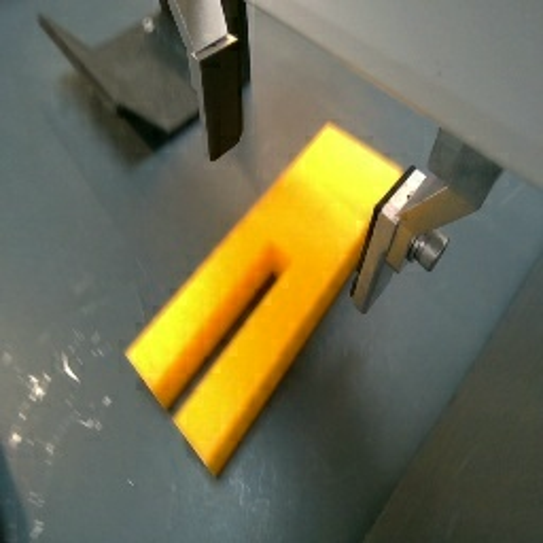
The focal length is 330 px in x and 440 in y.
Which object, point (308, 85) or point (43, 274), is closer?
point (43, 274)

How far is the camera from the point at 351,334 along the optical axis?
0.164m

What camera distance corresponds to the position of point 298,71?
0.872ft

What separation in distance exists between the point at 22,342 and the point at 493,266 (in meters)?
0.250

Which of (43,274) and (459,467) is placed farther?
(43,274)

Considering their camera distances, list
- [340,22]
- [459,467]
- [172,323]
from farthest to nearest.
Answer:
[172,323] > [459,467] > [340,22]

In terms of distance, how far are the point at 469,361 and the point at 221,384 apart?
11.6 cm

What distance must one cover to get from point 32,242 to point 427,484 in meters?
0.226

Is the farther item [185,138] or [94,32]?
[94,32]

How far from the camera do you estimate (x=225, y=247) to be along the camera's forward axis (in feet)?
0.543

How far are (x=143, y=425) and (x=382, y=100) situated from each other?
22.6 centimetres

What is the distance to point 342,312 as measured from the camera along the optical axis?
169 mm

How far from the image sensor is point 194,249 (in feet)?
0.628

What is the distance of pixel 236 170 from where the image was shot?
21.8 cm

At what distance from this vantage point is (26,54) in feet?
0.966

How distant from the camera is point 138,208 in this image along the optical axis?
0.678ft

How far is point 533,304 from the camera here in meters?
0.150

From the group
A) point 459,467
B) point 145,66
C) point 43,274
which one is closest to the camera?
point 459,467

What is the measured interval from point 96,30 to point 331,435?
0.334 m

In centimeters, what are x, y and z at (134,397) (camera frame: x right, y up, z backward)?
(-6.1, -4.4, -15.5)

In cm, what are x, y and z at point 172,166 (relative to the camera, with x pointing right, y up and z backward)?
(-6.2, 5.4, -22.2)

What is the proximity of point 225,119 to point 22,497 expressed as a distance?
0.173 metres

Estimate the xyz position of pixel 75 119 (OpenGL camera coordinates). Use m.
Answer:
(-0.144, 0.088, -0.250)
